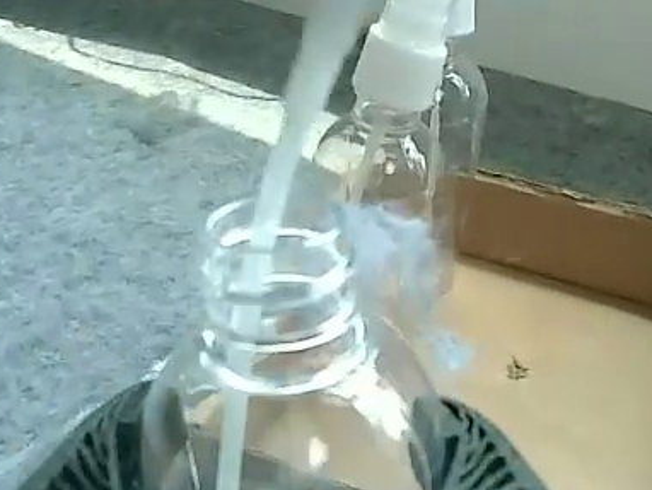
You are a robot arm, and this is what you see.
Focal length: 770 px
* **depth at the spot at (521,11) (inches):** 17.6
* **deeper object, the spot at (171,250) vs the spot at (572,46):** spot at (572,46)
* **sensor-to-spot at (401,41) distance (inches):** 8.2
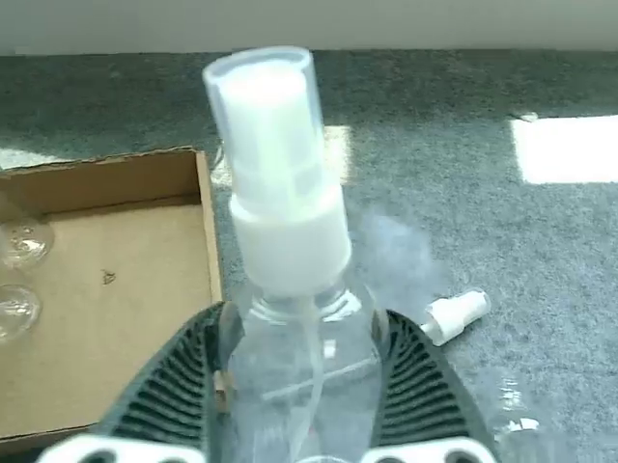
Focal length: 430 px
* **depth at the spot at (179,89) (inches):** 14.5
* **deeper object, the spot at (460,323) vs the spot at (276,310):** spot at (460,323)
* **sensor-to-spot at (543,376) distance (inches):** 9.7
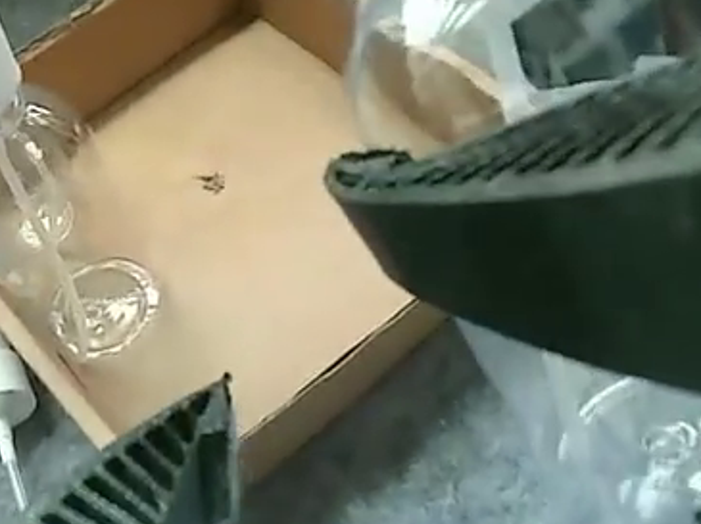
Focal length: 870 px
* **depth at the spot at (89,91) (inches):** 12.2
* **deeper object, the spot at (375,405) vs the spot at (559,244):** spot at (375,405)
* **sensor-to-spot at (233,371) distance (inches):** 10.3
